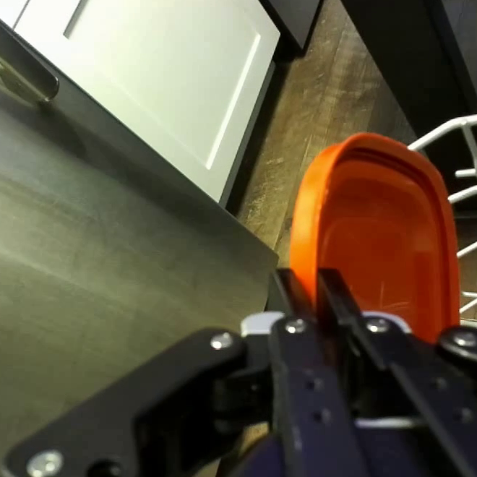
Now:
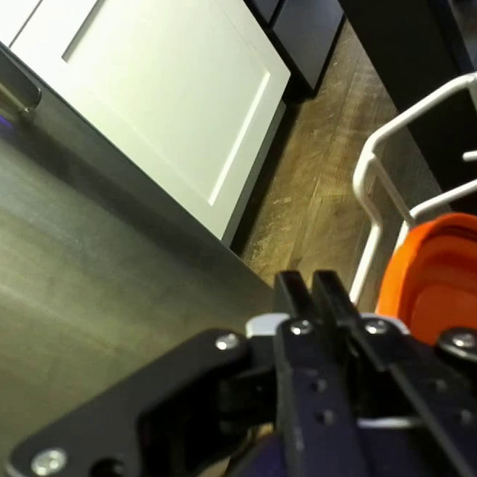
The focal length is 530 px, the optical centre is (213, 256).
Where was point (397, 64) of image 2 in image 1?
[391, 50]
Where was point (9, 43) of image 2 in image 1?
[14, 25]
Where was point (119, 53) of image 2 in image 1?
[118, 25]
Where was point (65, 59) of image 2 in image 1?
[66, 36]
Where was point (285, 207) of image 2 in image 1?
[278, 168]
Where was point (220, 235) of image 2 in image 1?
[218, 199]
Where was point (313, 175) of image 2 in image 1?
[304, 135]
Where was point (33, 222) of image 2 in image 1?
[57, 203]
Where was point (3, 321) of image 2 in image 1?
[38, 295]
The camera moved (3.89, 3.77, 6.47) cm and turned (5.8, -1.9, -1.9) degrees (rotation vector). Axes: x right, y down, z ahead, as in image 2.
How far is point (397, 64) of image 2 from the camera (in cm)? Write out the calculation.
Match in image 1: (391, 50)
Lens distortion: small
Without the rotation = (391, 50) rotated by (-5.8, 1.9, 1.9) degrees = (410, 114)
Shift in y = 114 - 64 = 50 px
Pixels from centre = 114 - 256 = -142 px
Depth = (focal length * move down - pixels from centre * move ahead) / shift = (530 * 3.77 - (-142) * 6.47) / 50 = (1998.1 - (-918.74)) / 50 = 2916.84 / 50 = 58.3 cm
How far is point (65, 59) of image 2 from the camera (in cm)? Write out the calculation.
Match in image 1: (66, 36)
Lens distortion: small
Without the rotation = (66, 36) rotated by (-5.8, 1.9, 1.9) degrees = (96, 94)
Shift in y = 94 - 59 = 35 px
Pixels from centre = 94 - 256 = -162 px
Depth = (focal length * move down - pixels from centre * move ahead) / shift = (530 * 3.77 - (-162) * 6.47) / 35 = (1998.1 - (-1048.14)) / 35 = 3046.24 / 35 = 87.0 cm
